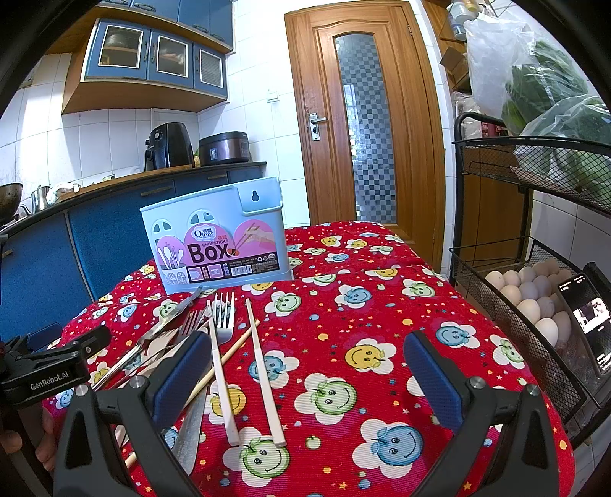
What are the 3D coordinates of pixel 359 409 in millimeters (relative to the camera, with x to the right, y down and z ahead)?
(33, 88, 122)

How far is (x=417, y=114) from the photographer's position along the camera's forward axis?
104.5 centimetres

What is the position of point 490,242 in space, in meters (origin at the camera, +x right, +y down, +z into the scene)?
(0.714, -0.091, 0.697)

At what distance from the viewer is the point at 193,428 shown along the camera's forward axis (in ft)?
0.380

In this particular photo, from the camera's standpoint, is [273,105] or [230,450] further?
[273,105]

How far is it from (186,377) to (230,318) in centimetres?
15.6

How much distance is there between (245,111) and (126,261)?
127.5 centimetres

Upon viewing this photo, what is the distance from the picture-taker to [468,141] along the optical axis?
26.2 cm

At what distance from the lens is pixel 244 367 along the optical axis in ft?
0.556

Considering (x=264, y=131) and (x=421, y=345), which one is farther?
(x=264, y=131)

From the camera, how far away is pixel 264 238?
27.8cm

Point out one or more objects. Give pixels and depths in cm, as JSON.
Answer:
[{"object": "wooden door", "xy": [366, 126], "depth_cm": 117.2}, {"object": "white handle", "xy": [222, 386], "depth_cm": 14.5}]

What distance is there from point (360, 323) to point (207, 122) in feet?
6.003

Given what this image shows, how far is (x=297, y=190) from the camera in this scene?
57.79 inches

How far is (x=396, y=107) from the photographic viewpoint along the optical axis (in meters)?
1.065

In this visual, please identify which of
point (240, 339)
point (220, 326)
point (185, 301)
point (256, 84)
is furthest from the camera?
point (256, 84)

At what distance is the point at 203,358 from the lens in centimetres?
9.5

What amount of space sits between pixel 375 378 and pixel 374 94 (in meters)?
1.468
